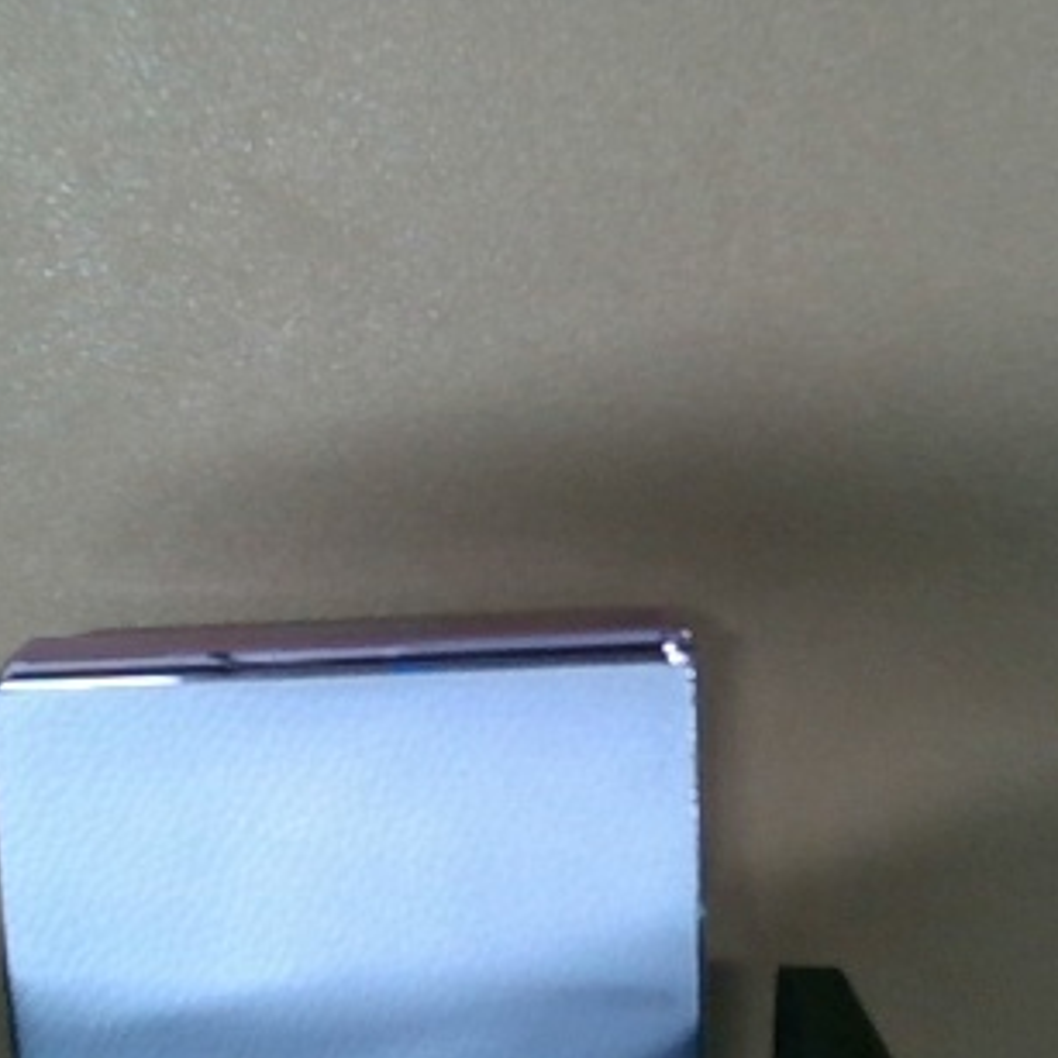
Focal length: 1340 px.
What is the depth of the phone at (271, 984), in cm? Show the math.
Physical span ≈ 7.2 cm
Edges: (13, 990), (699, 975)
Span in the image = √((699 - 13)² + (990 - 975)²) = 686 px
Depth = focal length × physical span / span in the image = 1340 × 7.2 / 686 = 14.1 cm
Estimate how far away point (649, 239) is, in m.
0.14
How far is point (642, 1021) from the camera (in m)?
0.14
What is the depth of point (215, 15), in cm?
14.3
